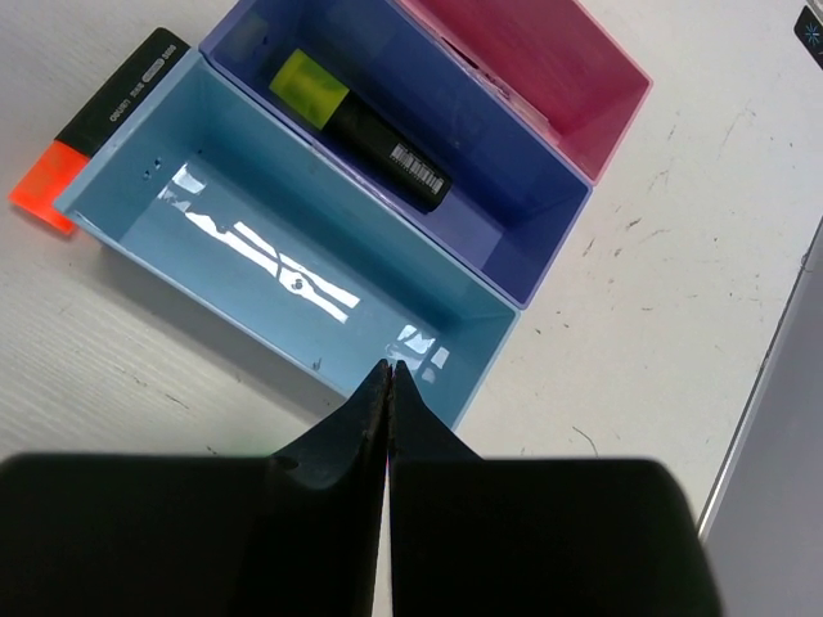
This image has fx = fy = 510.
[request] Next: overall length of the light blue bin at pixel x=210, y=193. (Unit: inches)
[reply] ~6.5 inches.
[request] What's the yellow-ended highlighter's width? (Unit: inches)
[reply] ~0.9 inches.
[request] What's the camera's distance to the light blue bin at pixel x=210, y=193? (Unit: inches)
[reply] ~9.6 inches.
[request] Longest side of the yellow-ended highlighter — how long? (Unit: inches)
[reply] ~4.1 inches.
